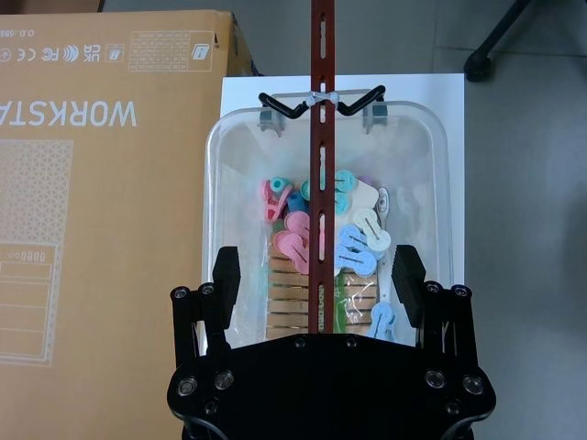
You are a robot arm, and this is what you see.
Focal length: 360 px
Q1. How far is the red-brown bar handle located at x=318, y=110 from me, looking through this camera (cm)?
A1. 28 cm or so.

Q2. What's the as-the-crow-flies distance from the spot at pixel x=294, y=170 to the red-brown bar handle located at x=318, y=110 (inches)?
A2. About 6 in.

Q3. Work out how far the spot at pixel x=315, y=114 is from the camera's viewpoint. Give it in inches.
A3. 11 in or so.

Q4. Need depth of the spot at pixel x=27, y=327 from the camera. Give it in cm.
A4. Roughly 51 cm from the viewpoint.

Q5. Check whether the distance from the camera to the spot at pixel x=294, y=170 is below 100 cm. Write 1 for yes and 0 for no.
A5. 1

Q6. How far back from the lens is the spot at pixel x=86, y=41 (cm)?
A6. Maybe 54 cm.

